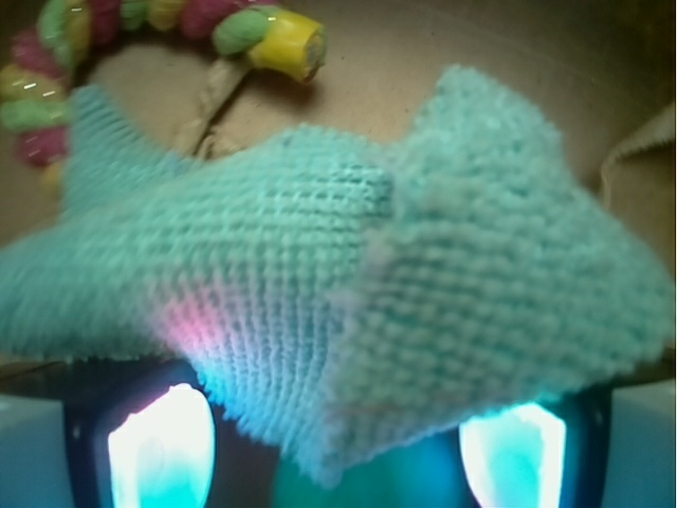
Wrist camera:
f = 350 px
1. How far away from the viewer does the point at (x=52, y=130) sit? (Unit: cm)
7.1 centimeters
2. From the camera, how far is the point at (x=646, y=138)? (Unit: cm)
8.7 centimeters
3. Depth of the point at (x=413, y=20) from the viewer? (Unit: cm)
9.1 centimeters
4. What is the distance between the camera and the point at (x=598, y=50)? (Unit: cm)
9.3 centimeters
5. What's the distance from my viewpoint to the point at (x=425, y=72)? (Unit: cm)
8.9 centimeters
